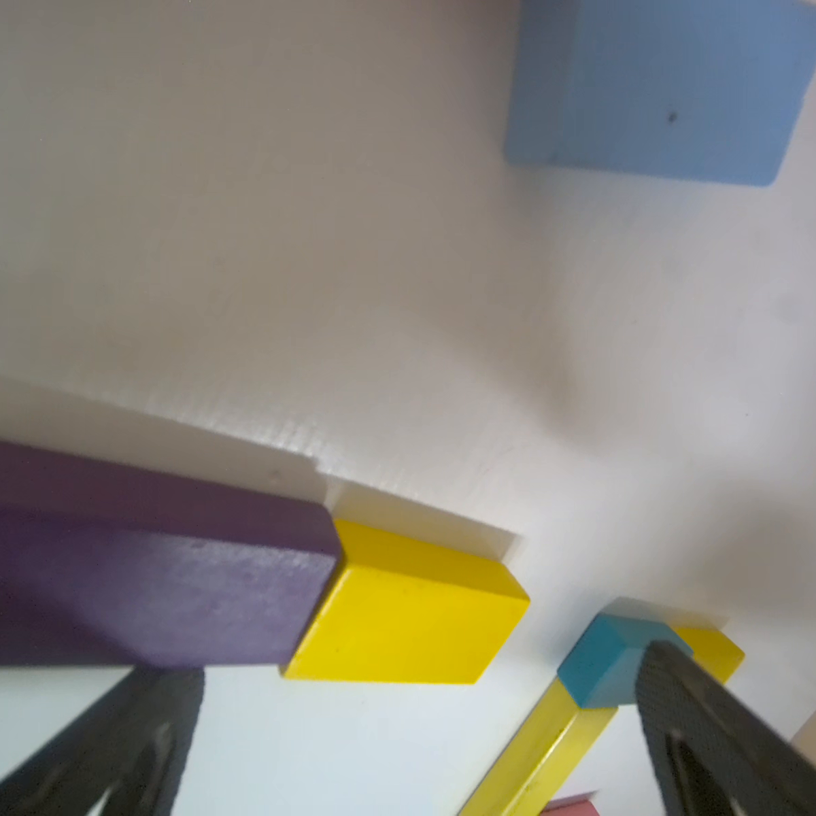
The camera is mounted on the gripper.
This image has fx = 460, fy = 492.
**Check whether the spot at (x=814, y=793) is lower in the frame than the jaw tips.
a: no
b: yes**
b

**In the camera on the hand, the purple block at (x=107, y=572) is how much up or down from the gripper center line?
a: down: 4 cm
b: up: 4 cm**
b

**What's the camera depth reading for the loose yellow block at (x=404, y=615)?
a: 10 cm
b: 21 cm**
a

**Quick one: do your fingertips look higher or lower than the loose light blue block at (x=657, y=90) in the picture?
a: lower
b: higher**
a

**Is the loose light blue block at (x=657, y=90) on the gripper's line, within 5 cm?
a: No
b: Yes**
a

